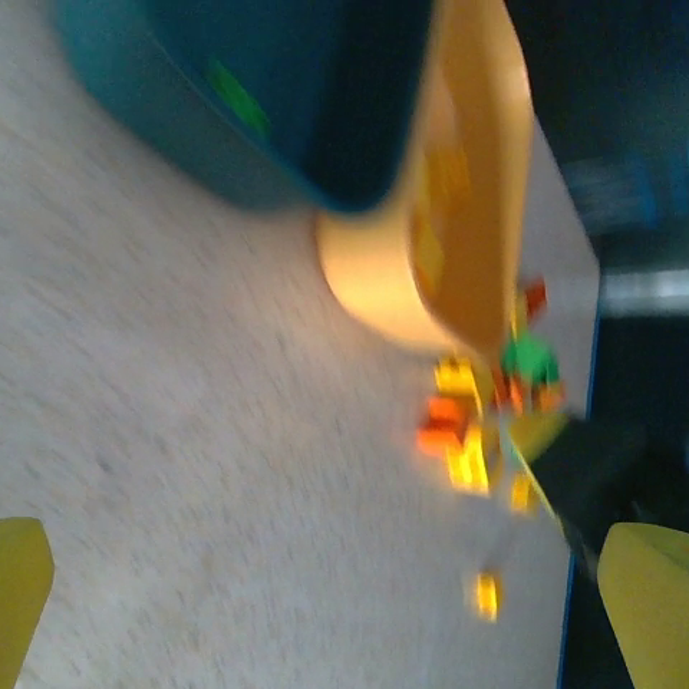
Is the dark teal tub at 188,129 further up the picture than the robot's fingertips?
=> yes
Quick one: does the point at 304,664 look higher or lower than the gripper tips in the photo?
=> lower
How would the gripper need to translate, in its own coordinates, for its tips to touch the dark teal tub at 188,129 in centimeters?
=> 5.0 cm to the left, 5.0 cm up, 14.7 cm forward
